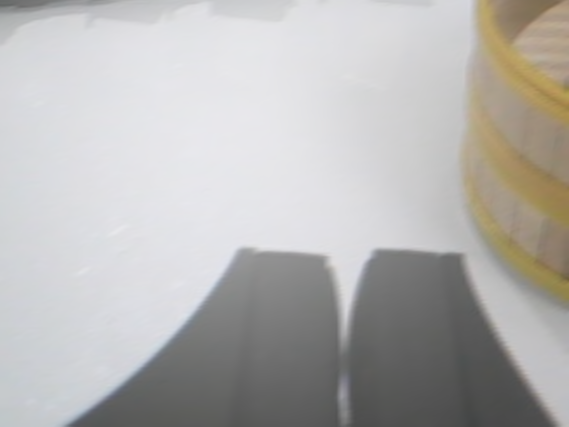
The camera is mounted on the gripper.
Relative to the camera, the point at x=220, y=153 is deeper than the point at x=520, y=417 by 47.3 cm.
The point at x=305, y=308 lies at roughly 10.1 cm from the camera.
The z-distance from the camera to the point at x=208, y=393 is 8.4 cm.
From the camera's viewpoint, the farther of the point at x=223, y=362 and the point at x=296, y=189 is the point at x=296, y=189.
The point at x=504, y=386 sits 8.8 cm from the camera.
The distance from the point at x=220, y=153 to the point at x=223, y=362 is 47.2 cm.
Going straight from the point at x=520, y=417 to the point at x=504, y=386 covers 0.5 cm.
